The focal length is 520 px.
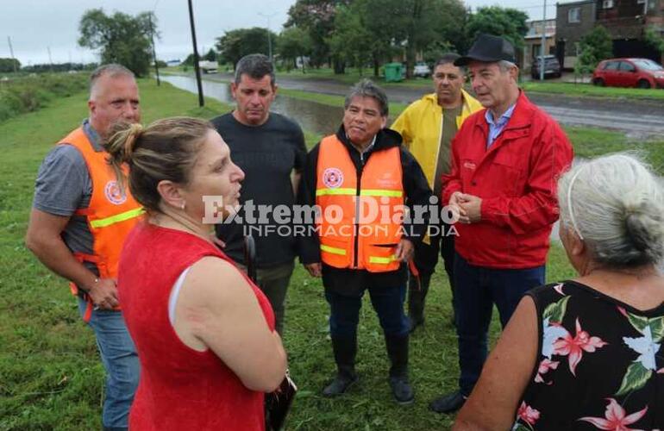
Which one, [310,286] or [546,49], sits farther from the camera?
[546,49]

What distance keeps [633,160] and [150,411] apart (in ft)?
5.54

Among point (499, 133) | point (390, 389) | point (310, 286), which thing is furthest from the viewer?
point (310, 286)

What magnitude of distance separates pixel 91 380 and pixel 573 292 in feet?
10.8

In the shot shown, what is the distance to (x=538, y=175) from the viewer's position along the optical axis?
282cm

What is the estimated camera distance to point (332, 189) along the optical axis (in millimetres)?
3260

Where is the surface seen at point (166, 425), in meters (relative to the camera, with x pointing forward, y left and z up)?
(1.63, 0.51, -0.65)

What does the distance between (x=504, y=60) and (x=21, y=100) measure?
111ft

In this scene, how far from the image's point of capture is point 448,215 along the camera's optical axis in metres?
3.48

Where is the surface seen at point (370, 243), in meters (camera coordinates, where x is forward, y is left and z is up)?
(3.22, -0.24, -0.17)

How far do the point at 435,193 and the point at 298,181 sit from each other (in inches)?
46.5

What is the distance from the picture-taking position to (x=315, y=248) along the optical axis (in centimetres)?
334

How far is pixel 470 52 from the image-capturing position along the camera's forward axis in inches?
126

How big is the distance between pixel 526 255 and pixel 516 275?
13 centimetres

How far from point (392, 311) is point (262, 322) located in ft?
6.46

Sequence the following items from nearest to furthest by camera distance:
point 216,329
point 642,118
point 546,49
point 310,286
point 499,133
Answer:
point 216,329
point 499,133
point 310,286
point 642,118
point 546,49

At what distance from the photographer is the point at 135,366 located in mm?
2557

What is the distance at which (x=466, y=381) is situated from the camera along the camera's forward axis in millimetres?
3334

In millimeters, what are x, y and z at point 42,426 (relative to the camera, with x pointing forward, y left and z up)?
(3205, 1772, -1291)

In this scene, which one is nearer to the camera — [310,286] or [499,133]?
[499,133]

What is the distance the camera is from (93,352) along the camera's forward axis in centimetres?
408

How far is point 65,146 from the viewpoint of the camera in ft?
7.88

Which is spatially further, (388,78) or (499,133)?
(388,78)
